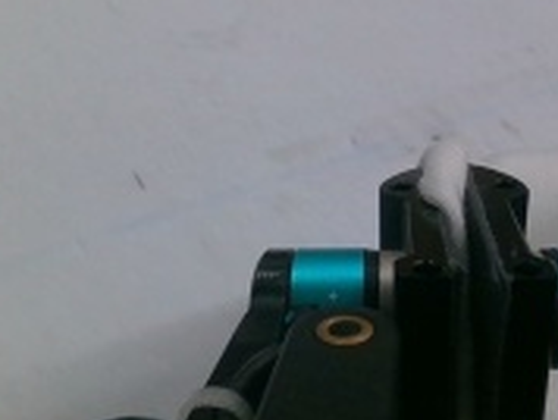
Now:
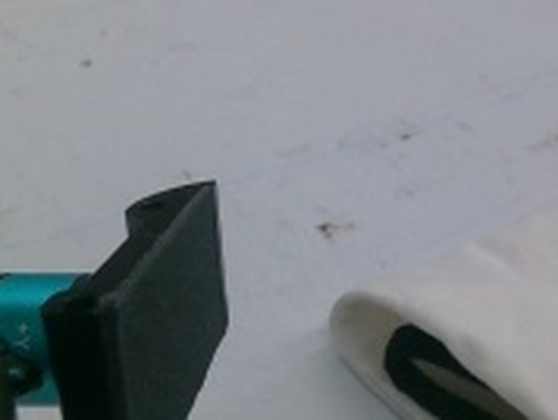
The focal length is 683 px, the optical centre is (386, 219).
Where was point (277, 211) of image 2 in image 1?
hidden
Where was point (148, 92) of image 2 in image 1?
[88, 20]
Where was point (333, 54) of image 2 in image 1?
out of view
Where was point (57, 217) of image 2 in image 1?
out of view
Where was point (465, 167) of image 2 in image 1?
hidden
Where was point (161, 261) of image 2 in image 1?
on the gripper
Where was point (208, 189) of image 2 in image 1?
on the gripper
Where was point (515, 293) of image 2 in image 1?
out of view
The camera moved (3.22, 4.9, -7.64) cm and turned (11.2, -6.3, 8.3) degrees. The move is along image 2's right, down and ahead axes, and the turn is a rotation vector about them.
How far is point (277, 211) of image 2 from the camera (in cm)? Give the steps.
Same point in image 1: hidden, so can't triangulate
Depth by eye: about 24.4 cm
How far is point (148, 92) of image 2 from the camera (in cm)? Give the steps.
Same point in image 1: (88, 20)
Lens distortion: small
Without the rotation = (88, 20) rotated by (-11.2, 6.3, -8.3) degrees = (167, 200)
Parallax in y = 200 - 92 = 108 px
Pixels from centre = 200 - 219 = -19 px
Depth = (focal length * move down - pixels from centre * move ahead) / parallax = (683 * 4.9 - (-19) * (-7.64)) / 108 = (3346.7 - 145.16) / 108 = 3201.54 / 108 = 29.6 cm
